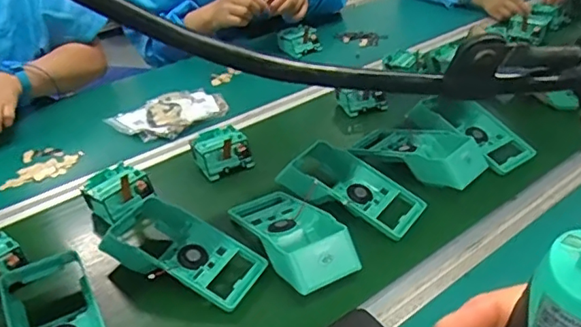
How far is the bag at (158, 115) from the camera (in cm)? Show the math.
Opposite edges: (103, 120), (228, 105)
True span ≈ 21.2 cm
Span in the image = √((228 − 103)² + (120 − 105)²) = 126 px
Focal length ≈ 550 px
Distance = focal length × true span / span in the image = 550 × 21.2 / 126 = 92.5 cm
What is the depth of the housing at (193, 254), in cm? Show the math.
Opposite edges: (119, 219), (249, 291)
True span ≈ 17.0 cm
Span in the image = √((249 − 119)² + (291 − 219)²) = 149 px
Distance = focal length × true span / span in the image = 550 × 17.0 / 149 = 62.8 cm
